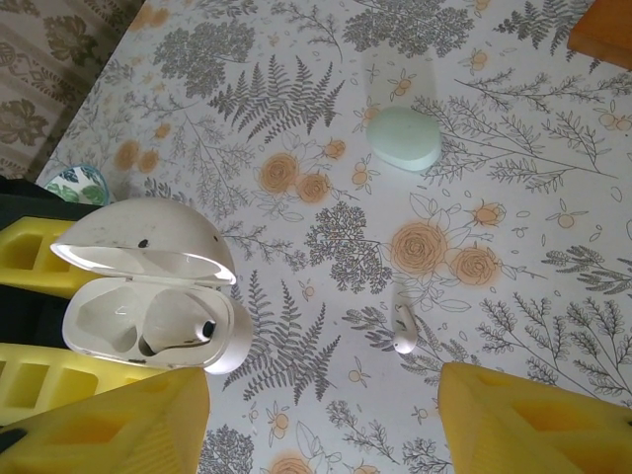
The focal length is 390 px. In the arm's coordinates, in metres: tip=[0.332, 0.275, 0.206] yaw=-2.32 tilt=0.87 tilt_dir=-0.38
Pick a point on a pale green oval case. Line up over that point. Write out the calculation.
Pale green oval case: pixel (406, 137)
Spot straight below the gripper: (432, 380)
Error right in the picture ≈ 0.005 m (measured parallel to the ground, though from here the point appears left of the landing spot)
Error up in the picture ≈ 0.170 m
Picture right, in the arm's axes = (cos(yaw), sin(yaw)) = (cos(-2.32), sin(-2.32)) = (-0.681, -0.732)
Picture up, in the arm's axes = (-sin(yaw), cos(yaw)) = (0.732, -0.681)
Move = error right × picture right + error up × picture up = 0.005 × (-0.681, -0.732) + 0.170 × (0.732, -0.681) = (0.121, -0.119) m
Target = tip + move = (0.332, 0.275) + (0.121, -0.119) = (0.453, 0.156) m
Length of the move = √(0.121² + (-0.119)²) = 0.170 m
Lined up to begin with (within 0.02 m)? 0.170 ≥ 0.02, so no
